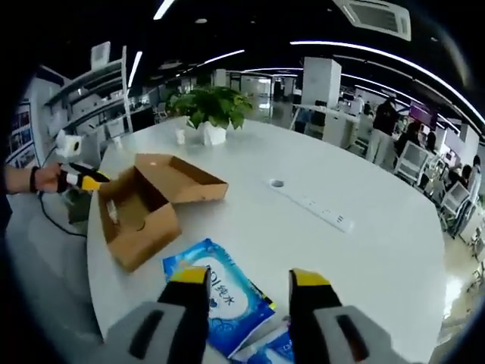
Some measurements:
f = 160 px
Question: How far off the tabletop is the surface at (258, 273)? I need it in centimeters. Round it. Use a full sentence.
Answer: Relative to the tabletop, the height of the surface at (258, 273) is 0 cm.

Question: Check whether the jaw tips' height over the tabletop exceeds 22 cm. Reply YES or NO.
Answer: NO.

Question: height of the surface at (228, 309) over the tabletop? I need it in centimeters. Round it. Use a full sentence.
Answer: Measured up from the tabletop, the surface at (228, 309) is at 3 cm.

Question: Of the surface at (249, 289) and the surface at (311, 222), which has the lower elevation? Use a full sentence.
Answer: The one that's lower is the surface at (311, 222).

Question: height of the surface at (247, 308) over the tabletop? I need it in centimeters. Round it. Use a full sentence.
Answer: Relative to the tabletop, the height of the surface at (247, 308) is 3 cm.

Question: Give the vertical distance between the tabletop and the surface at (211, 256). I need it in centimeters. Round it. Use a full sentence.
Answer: The surface at (211, 256) is 4 cm above the tabletop.

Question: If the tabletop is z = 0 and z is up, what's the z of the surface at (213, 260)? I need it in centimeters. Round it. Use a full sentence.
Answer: Measured up from the tabletop, the surface at (213, 260) is at 4 cm.

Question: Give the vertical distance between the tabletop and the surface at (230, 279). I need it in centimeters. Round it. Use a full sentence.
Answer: The surface at (230, 279) is 4 cm above the tabletop.

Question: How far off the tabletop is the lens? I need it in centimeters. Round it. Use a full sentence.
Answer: The camera is 27 cm above the tabletop.

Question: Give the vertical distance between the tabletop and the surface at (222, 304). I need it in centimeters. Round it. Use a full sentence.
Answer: Measured up from the tabletop, the surface at (222, 304) is at 4 cm.

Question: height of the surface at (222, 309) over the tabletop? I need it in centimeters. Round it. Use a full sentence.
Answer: The surface at (222, 309) is 4 cm above the tabletop.

